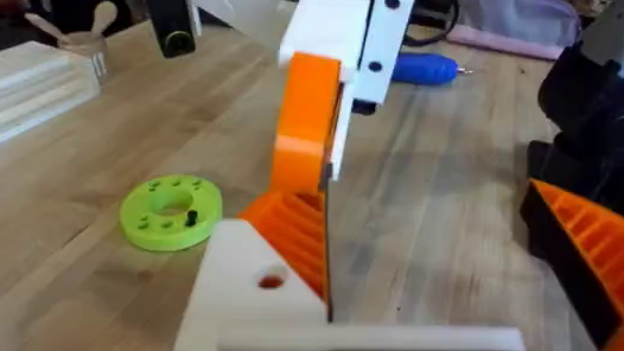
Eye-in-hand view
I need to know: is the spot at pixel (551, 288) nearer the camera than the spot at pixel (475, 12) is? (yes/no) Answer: Yes.
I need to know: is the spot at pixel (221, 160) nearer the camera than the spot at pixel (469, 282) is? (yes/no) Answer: No.
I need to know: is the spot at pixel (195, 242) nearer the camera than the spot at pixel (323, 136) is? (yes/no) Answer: No.
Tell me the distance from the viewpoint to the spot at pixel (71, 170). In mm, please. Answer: 470 millimetres.
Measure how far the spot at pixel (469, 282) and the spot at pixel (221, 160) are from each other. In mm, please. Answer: 289 millimetres.
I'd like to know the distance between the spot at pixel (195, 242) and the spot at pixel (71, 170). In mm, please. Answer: 190 millimetres.
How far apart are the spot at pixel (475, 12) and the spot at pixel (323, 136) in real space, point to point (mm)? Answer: 748 millimetres.
